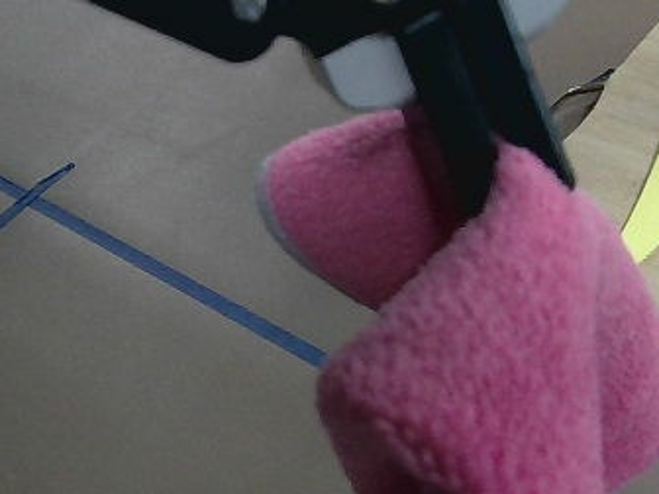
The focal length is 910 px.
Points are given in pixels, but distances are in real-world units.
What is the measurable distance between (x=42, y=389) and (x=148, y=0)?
0.36m

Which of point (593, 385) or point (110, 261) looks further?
point (110, 261)

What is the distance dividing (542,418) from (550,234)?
3.2 centimetres

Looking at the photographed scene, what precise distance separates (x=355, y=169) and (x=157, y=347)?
1.031ft

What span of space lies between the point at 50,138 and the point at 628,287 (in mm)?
488

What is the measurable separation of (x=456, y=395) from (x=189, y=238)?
386 millimetres

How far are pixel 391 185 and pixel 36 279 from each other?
381 mm

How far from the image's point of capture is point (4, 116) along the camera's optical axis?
61.7 centimetres

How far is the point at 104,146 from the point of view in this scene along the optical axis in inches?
23.08

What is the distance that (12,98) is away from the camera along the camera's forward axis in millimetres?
630

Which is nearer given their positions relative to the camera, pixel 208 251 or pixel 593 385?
pixel 593 385

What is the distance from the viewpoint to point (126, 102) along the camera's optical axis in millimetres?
615

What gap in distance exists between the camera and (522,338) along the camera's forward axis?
0.16m

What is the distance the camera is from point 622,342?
0.18 metres

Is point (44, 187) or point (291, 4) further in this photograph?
point (44, 187)

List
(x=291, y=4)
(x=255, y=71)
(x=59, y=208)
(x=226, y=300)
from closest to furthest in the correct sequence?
(x=291, y=4) < (x=226, y=300) < (x=59, y=208) < (x=255, y=71)

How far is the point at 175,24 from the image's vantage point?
0.477 feet

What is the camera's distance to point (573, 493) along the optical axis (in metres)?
0.16

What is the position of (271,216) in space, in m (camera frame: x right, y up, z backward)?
(-0.012, 0.006, -0.191)

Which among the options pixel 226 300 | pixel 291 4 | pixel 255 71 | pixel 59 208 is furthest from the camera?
pixel 255 71

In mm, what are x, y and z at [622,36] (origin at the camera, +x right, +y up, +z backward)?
(191, 138, -617)

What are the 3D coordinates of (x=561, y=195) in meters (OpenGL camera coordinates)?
(0.041, 0.009, -0.165)

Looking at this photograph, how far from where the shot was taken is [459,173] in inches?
6.44
